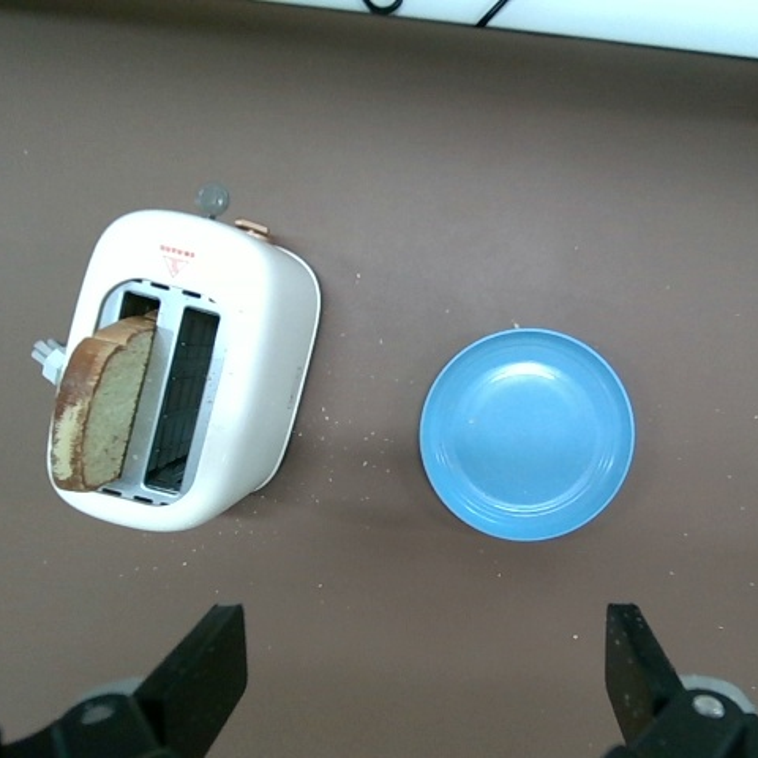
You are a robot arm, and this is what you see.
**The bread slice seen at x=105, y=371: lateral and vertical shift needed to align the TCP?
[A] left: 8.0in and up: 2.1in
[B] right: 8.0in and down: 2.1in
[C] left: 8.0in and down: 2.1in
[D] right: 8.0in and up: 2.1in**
A

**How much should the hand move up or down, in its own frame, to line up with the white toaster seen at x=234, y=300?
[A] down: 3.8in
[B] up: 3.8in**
B

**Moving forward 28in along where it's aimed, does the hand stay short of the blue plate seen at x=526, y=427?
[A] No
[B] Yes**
A

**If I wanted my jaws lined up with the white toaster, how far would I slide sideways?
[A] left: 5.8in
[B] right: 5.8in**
A

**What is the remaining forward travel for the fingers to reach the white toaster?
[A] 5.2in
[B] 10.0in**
B

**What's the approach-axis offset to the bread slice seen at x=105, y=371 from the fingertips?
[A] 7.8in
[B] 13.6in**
A

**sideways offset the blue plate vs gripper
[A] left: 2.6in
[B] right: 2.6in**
B

